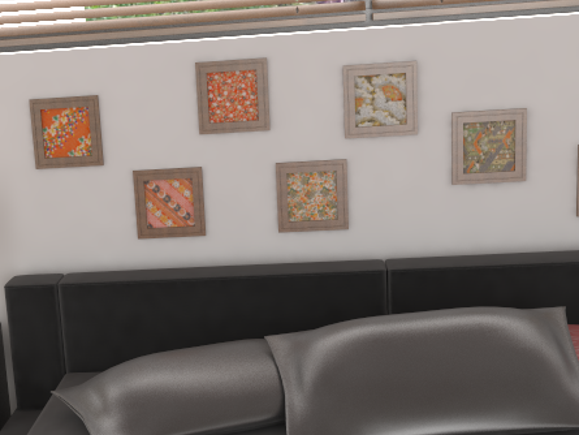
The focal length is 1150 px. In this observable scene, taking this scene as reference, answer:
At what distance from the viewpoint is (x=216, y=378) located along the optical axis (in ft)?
8.97

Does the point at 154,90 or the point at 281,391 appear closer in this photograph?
the point at 281,391

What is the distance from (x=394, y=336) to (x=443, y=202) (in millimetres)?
741

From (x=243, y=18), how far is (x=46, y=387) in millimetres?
1244

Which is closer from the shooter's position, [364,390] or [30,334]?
[364,390]

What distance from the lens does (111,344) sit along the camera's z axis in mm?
3236

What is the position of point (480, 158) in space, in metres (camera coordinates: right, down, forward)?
(0.53, -0.16, 3.33)

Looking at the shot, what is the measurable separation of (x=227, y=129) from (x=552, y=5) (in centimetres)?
101

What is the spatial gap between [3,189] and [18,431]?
0.72 metres

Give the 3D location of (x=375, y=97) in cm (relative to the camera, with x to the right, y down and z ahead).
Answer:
(23, -33, 330)

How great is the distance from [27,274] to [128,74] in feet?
2.17

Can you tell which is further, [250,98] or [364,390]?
[250,98]

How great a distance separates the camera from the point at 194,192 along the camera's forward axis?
11.0 ft

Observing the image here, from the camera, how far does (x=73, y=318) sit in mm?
3223

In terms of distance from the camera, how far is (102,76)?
3292 millimetres

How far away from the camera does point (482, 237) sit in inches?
133

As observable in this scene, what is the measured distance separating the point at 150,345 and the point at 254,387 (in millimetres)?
597

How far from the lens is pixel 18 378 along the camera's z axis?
3.26 metres

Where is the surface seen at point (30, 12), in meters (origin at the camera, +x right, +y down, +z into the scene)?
(-0.81, -0.64, 3.60)

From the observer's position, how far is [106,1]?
3527 millimetres

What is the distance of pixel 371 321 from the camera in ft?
9.12
